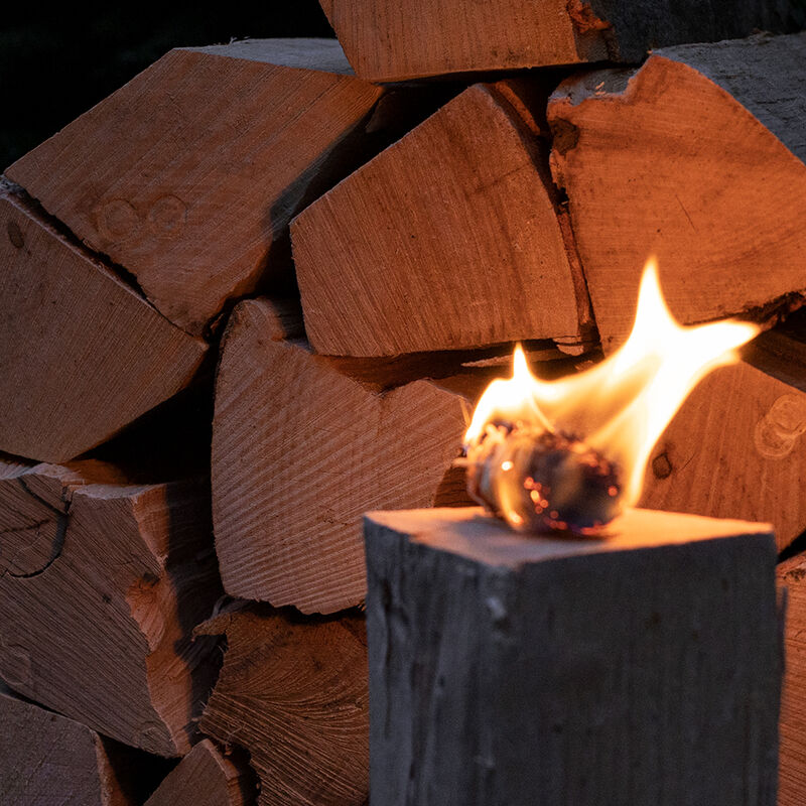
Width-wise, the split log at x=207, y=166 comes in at 5 in.
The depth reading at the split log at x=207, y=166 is 24 in.
